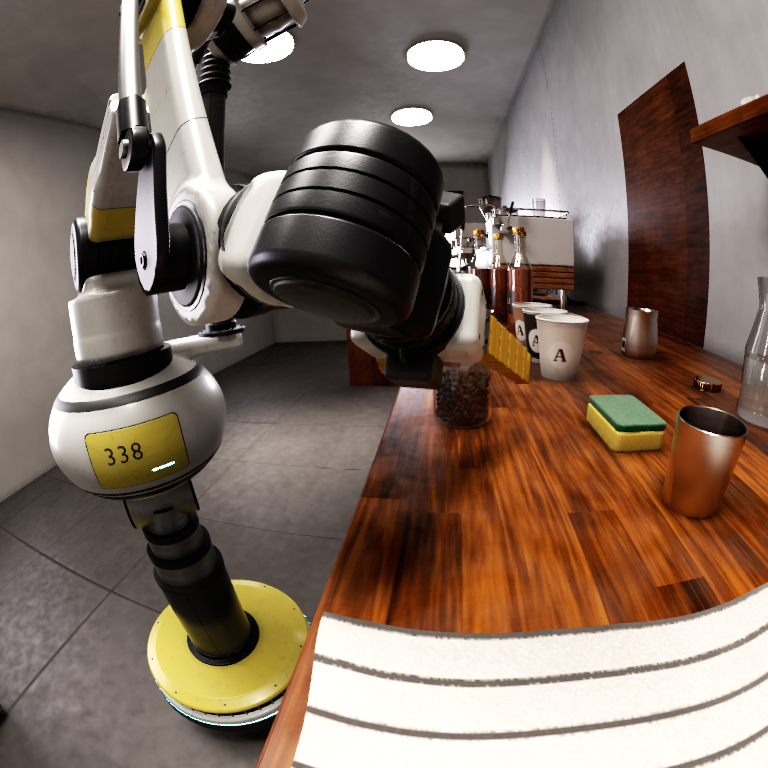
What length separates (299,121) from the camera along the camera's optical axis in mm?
3037

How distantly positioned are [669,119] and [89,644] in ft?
8.52

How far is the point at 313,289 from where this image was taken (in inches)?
5.05

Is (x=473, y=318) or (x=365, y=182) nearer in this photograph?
(x=365, y=182)

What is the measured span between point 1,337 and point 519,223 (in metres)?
3.12

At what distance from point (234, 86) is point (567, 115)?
2391 mm

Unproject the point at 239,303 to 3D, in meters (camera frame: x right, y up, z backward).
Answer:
(-0.080, 0.044, -0.193)

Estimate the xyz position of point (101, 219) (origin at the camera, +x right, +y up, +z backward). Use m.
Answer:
(-0.371, 0.216, -0.362)

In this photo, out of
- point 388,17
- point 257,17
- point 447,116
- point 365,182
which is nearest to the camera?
point 365,182

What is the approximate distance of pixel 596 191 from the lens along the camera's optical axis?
1.39 metres

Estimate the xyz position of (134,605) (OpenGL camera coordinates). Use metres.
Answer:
(-0.959, -0.851, -1.041)

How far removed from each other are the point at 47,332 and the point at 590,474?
10.455ft

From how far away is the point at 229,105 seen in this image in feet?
7.91

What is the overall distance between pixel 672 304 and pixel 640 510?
40.86 inches

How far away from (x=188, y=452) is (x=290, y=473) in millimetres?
1641

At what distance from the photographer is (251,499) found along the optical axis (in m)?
1.80

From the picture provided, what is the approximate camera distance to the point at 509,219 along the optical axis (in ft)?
4.23

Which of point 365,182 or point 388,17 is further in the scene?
point 388,17

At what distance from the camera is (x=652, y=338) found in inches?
25.73

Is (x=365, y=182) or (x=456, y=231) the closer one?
(x=365, y=182)

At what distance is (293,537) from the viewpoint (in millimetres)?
1521

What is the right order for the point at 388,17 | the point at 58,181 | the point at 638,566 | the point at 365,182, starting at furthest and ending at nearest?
the point at 58,181, the point at 388,17, the point at 638,566, the point at 365,182

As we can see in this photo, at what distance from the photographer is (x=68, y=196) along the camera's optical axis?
1950 millimetres
